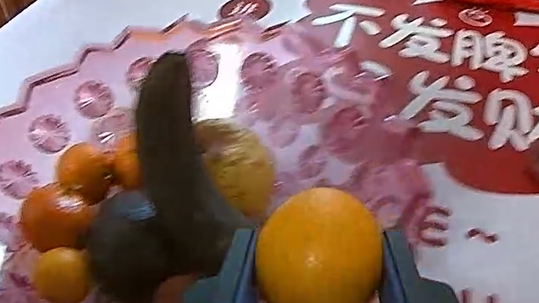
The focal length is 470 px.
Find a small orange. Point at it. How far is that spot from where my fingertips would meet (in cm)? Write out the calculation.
Where the fingertips would meet: at (321, 250), depth ~ 12.9 cm
Small orange: at (322, 241), depth ~ 10.7 cm
Ahead = object depth - fingertip depth = 10.7 - 12.9 = -2.2 cm
Right of the fingertips ~ 0.0 cm
Down from the fingertips ~ -0.8 cm
Straight-line distance = sqrt(ahead**2 + right**2 + down**2) = sqrt((-2.2)**2 + 0.0**2 + (-0.8)**2) = 2.3 cm
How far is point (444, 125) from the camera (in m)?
0.353
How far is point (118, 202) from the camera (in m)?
0.236
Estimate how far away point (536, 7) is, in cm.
47.6
